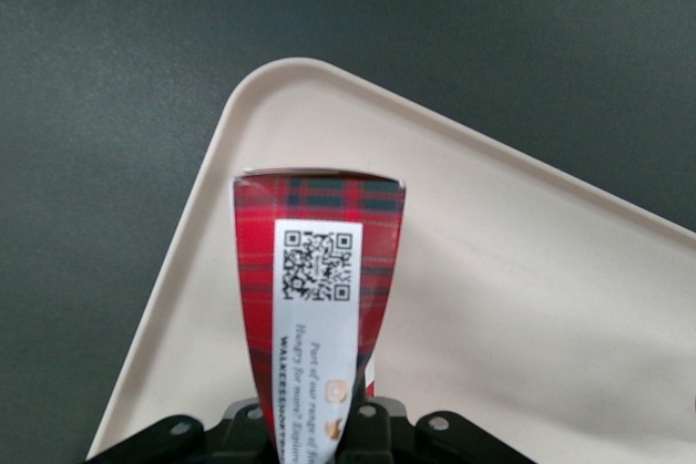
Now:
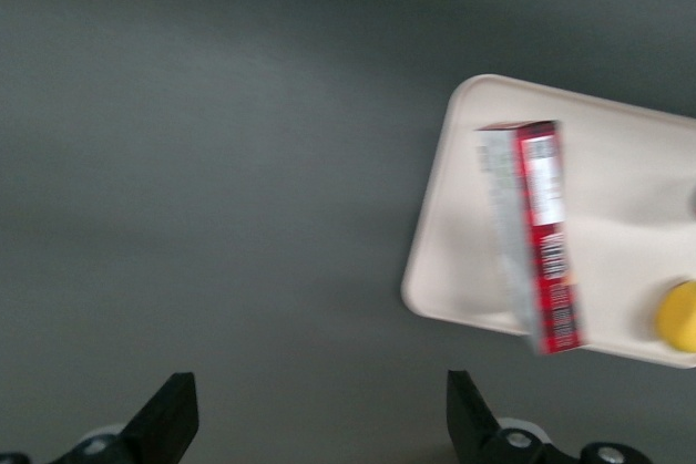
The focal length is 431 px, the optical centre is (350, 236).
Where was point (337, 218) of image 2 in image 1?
out of view
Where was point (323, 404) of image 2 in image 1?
out of view
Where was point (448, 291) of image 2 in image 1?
out of view
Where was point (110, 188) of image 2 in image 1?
out of view
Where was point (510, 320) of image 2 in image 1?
out of view
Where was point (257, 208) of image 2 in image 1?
out of view
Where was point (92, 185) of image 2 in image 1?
out of view
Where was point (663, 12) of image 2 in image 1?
[669, 28]
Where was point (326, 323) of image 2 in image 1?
out of view
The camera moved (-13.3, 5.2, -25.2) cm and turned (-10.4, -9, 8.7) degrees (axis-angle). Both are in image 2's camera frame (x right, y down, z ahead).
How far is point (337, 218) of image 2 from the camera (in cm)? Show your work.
Match in image 1: out of view, so can't triangulate
Depth ~ 47.0 cm
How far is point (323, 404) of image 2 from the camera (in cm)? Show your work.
Match in image 1: out of view, so can't triangulate
Depth ~ 53.0 cm
